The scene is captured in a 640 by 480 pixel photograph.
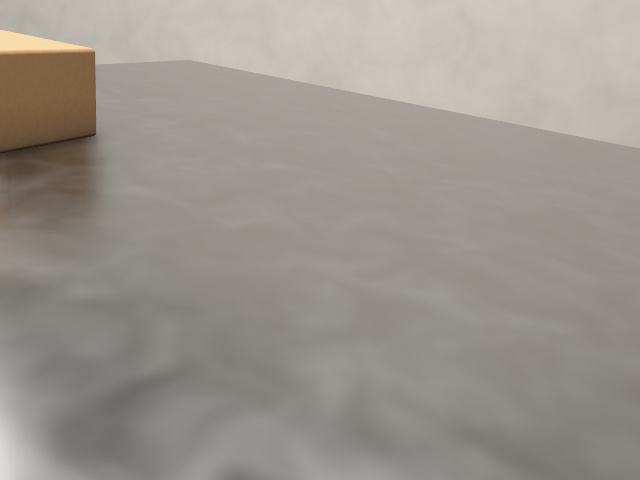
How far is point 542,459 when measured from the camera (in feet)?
0.802

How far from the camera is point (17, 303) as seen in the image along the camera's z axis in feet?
0.992

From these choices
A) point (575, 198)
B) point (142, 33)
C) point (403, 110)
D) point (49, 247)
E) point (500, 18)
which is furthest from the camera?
point (142, 33)

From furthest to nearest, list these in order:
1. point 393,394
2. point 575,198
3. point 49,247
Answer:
point 575,198 → point 49,247 → point 393,394

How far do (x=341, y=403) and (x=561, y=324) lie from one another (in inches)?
6.78

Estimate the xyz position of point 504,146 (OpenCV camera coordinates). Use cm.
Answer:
(27.4, -13.9, 86.8)

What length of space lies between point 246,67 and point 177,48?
0.660m

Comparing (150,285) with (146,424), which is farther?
(150,285)

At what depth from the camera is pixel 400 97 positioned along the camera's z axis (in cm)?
410.0

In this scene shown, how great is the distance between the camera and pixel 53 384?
0.248 metres

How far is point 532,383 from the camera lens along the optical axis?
29.6cm

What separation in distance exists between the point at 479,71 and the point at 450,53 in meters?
0.228

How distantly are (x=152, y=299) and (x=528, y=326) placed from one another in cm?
22.1

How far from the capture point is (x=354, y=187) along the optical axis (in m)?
0.573

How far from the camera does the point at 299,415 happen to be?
250 millimetres

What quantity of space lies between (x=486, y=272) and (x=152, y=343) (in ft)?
0.801

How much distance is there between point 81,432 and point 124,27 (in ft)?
17.271

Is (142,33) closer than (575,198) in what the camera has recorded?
No

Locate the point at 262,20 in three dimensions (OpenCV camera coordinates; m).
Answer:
(-0.430, -1.640, 4.363)

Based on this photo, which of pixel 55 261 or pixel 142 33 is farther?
pixel 142 33

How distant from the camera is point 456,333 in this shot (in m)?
0.333

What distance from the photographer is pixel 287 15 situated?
4.269 m

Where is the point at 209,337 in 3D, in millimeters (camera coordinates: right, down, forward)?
(-56, 49, 296)
